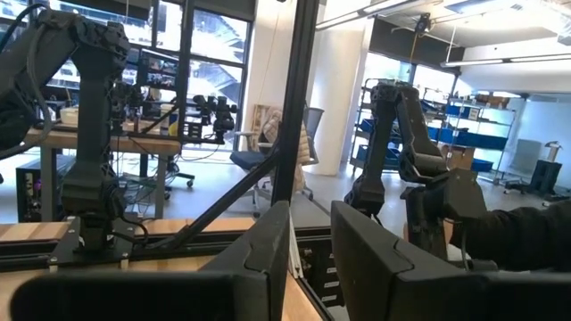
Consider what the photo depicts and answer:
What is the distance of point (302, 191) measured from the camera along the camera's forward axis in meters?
3.803

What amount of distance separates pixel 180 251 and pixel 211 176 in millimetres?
3334

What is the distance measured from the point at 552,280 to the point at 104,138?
584 mm

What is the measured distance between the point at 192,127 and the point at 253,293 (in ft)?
6.987

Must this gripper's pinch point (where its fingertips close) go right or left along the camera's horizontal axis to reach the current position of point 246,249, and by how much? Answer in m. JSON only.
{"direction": "left", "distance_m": 0.019}

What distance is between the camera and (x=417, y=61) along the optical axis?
205.31 inches

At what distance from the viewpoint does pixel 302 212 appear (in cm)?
314.2

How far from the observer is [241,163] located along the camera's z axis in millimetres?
3035

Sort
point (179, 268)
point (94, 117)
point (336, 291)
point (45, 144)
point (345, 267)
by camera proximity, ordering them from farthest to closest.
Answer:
point (45, 144) > point (336, 291) > point (179, 268) > point (94, 117) > point (345, 267)

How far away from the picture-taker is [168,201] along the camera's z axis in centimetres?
285.7

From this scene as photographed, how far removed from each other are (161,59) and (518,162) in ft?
18.795

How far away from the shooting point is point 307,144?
298.6 centimetres

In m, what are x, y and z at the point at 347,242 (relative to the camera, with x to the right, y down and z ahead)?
(0.017, 0.023, 0.083)

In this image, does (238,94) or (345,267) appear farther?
(238,94)

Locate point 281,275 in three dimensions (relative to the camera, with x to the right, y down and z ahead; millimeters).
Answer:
(-2, 28, 73)

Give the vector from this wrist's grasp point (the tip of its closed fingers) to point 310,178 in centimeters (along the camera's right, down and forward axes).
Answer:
(36.4, 22.9, 450.8)

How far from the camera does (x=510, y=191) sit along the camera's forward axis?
4.866m

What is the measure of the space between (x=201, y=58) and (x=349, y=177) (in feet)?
9.992

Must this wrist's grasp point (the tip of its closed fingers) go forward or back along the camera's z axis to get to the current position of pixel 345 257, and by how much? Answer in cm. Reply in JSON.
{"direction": "back", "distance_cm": 2.5}

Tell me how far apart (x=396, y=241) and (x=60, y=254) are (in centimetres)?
62.3

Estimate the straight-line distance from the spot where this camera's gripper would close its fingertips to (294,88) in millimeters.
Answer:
506

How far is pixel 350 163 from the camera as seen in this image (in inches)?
198.79

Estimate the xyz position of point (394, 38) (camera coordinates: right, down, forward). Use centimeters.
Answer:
(189.0, -219.1, 505.2)

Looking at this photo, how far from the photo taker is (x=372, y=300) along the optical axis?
6.8 cm

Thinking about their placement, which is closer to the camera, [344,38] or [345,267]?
[345,267]

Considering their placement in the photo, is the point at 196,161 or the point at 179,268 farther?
the point at 196,161

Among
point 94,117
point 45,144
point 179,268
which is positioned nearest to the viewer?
point 94,117
